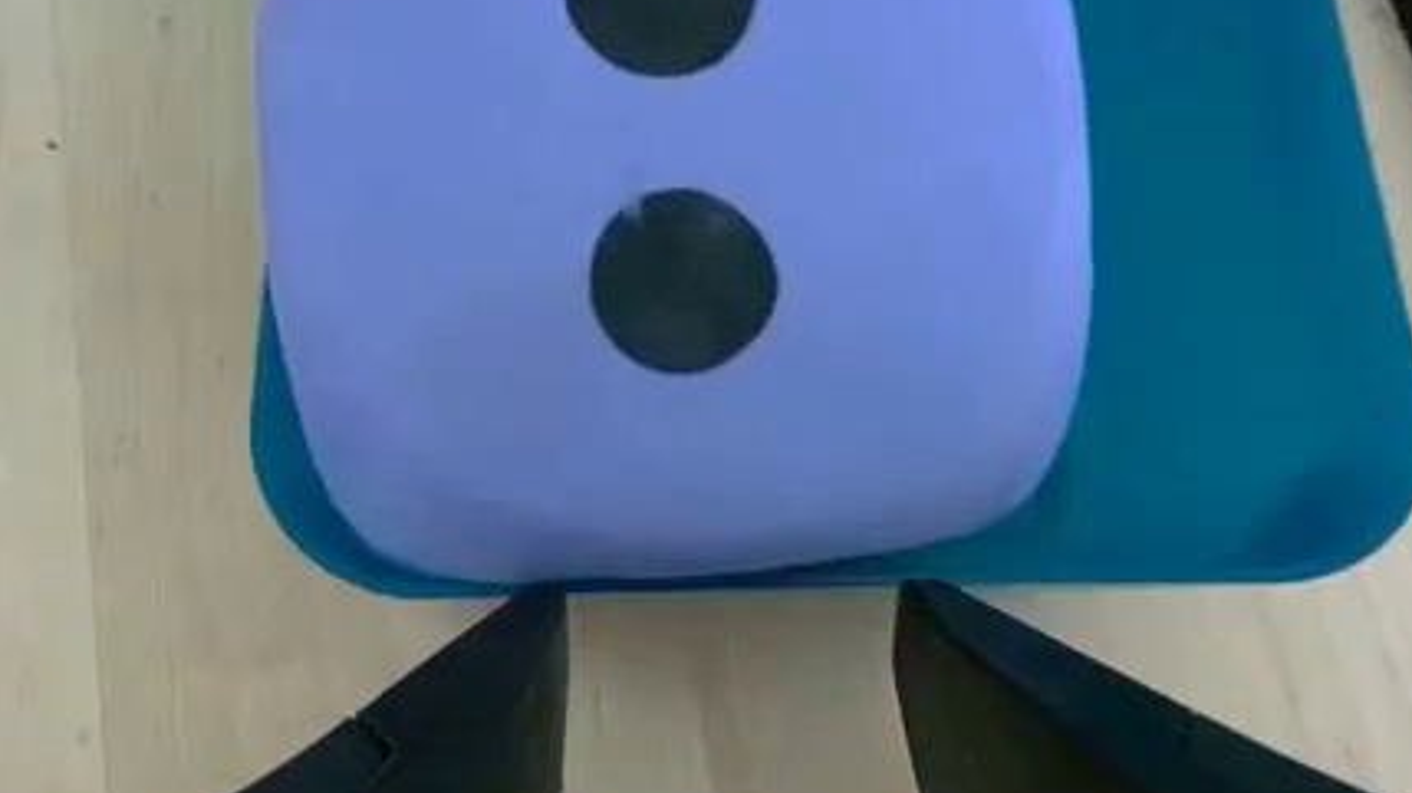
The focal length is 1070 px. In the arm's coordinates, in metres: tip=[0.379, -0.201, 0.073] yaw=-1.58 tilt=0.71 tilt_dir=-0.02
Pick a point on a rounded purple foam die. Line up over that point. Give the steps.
Rounded purple foam die: pixel (682, 208)
Going straight down, the gripper lands at: (725, 620)
Offset right in the picture ≈ -0.006 m
Offset up in the picture ≈ 0.029 m
Picture right, in the arm's axes = (cos(yaw), sin(yaw)) = (cos(-1.58), sin(-1.58)) = (-0.009, -1.000)
Picture up, in the arm's axes = (-sin(yaw), cos(yaw)) = (1.000, -0.009)
Move = offset right × picture right + offset up × picture up = -0.006 × (-0.009, -1.000) + 0.029 × (1.000, -0.009) = (0.029, 0.006) m
New position = tip + move = (0.379, -0.201) + (0.029, 0.006) = (0.408, -0.195) m
Distance to move = √(0.029² + 0.006²) = 0.030 m
Lined up before moving (within 0.02 m)? 0.030 ≥ 0.02, so no
